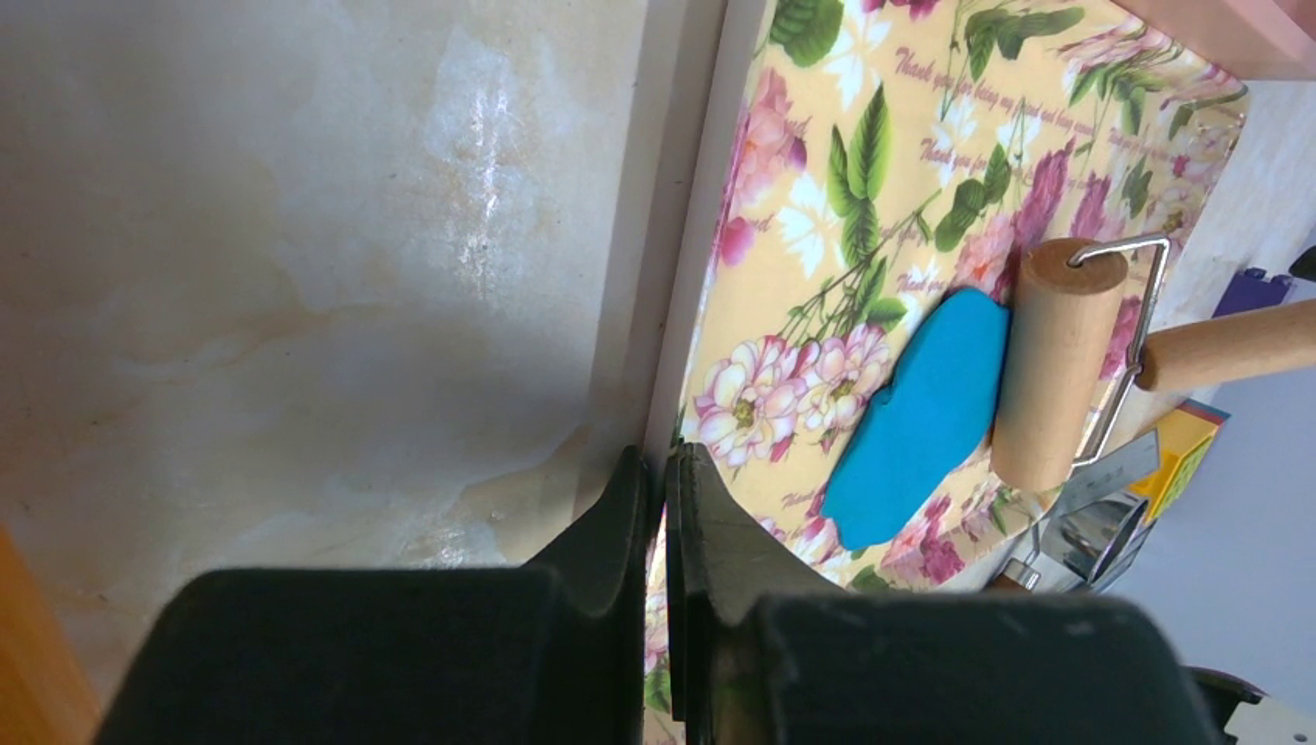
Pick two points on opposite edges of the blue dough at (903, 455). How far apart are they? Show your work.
Real span ≈ 9.7 cm
Endpoints: (844, 545), (1000, 308)
Span in the image = sqrt((1000 - 844)^2 + (545 - 308)^2) = 284 px
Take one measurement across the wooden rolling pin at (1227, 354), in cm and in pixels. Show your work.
Real span ≈ 2.3 cm
Endpoints: (1220, 318), (1232, 379)
Span in the image = sqrt((1232 - 1220)^2 + (379 - 318)^2) = 62 px
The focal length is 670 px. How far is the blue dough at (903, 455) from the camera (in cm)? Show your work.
Distance = focal length * real span / span in the image = 670 * 9.7 / 284 = 22.9 cm
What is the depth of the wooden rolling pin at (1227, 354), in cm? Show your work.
Distance = focal length * real span / span in the image = 670 * 2.3 / 62 = 24.9 cm
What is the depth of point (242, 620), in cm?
3.2
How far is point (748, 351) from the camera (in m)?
0.16
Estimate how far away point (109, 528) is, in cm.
9.1
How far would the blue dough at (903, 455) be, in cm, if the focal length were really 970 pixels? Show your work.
Distance = focal length * real span / span in the image = 970 * 9.7 / 284 = 33.1 cm
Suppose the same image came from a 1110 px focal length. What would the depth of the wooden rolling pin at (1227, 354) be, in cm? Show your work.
Distance = focal length * real span / span in the image = 1110 * 2.3 / 62 = 41.2 cm
